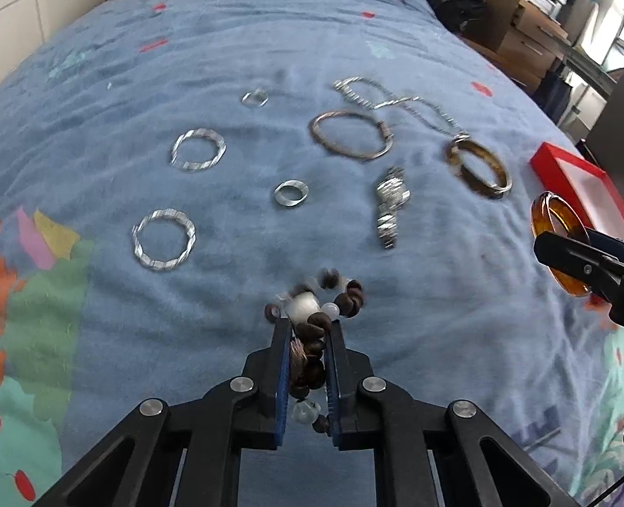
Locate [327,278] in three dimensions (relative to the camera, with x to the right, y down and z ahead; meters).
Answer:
(0.007, 0.012, 0.144)

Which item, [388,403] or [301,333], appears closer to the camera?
[388,403]

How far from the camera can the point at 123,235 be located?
0.516 feet

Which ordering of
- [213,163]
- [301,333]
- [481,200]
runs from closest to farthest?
[301,333]
[213,163]
[481,200]

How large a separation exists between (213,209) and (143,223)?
0.047 m

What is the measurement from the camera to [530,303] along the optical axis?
0.176 m

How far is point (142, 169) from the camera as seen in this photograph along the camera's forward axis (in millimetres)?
183

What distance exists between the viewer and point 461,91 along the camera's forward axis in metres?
0.362

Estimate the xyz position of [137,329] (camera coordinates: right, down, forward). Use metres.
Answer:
(-0.093, 0.041, 0.134)

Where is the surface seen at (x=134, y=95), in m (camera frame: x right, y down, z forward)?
(-0.178, -0.160, 0.227)

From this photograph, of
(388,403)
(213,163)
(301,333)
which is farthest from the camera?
(213,163)

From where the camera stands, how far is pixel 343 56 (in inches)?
13.23

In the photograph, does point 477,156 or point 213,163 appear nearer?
point 213,163

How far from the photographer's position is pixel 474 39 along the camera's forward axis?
3.873ft

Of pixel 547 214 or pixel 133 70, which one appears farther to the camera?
pixel 133 70

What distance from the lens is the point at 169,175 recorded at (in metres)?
0.185

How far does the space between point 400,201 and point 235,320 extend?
0.456ft

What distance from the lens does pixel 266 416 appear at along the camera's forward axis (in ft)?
0.216

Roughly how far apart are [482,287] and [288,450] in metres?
0.157

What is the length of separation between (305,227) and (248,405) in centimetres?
12.8

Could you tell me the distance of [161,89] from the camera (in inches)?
9.28

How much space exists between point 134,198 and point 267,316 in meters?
0.124

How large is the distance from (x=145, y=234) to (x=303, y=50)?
12.53 inches
